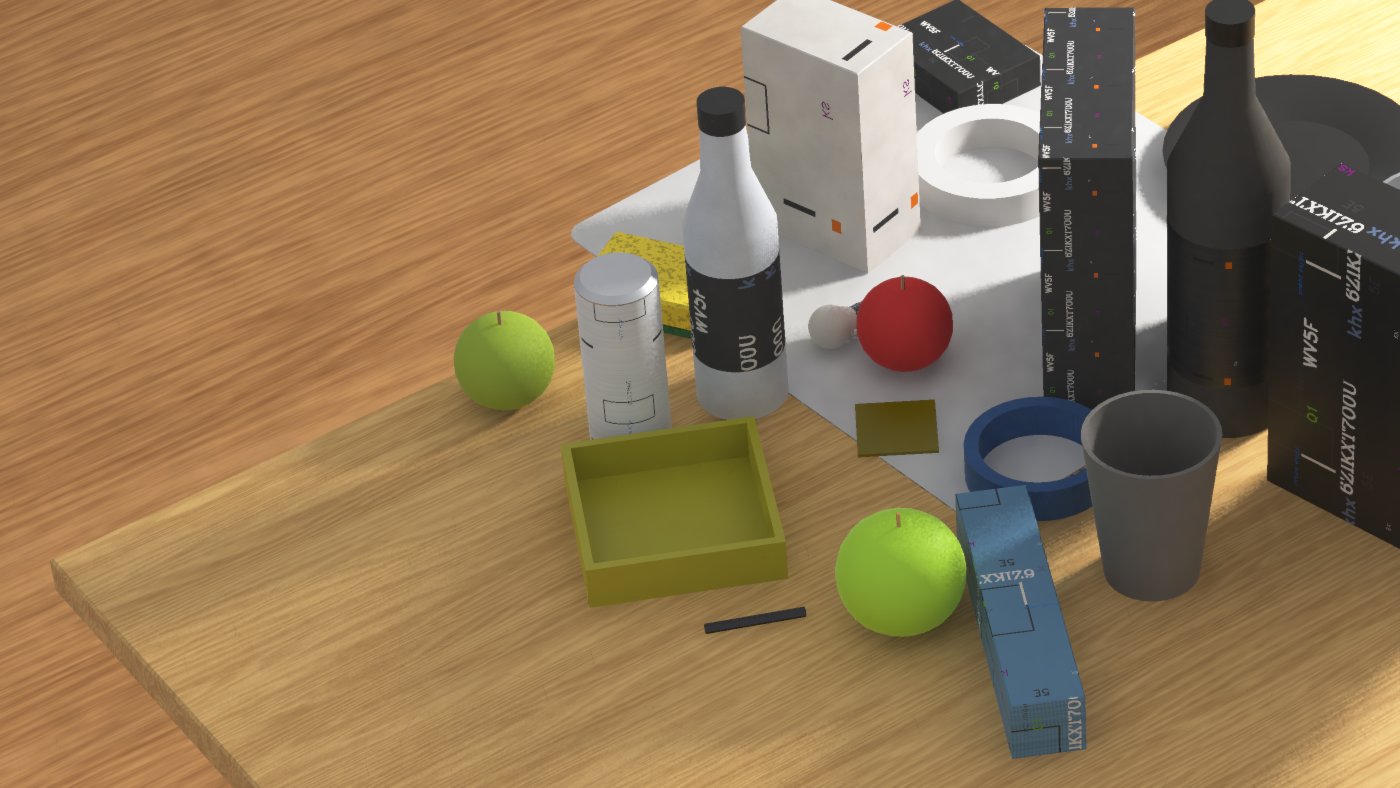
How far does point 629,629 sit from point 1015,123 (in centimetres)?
54.6

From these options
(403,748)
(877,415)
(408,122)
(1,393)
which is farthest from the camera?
(408,122)

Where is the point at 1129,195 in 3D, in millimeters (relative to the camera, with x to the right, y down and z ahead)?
(264, -122, 2785)

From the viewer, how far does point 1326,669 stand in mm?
2709

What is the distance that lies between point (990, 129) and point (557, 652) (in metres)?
0.579

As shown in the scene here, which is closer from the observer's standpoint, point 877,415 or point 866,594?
point 866,594

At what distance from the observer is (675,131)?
4774mm

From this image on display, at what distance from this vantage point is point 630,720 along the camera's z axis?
2714mm

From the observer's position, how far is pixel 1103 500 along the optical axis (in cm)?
272.4

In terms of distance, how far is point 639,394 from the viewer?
286.6 cm

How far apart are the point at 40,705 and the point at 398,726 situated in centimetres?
147.5

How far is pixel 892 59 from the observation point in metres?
2.965

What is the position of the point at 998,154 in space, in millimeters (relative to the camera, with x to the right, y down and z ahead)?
(206, -166, 3137)

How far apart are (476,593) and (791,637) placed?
0.202 metres

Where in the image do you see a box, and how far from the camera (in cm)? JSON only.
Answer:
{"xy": [833, 127], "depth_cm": 298.2}

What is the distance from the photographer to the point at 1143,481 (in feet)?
8.832

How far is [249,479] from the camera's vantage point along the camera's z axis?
2.915m
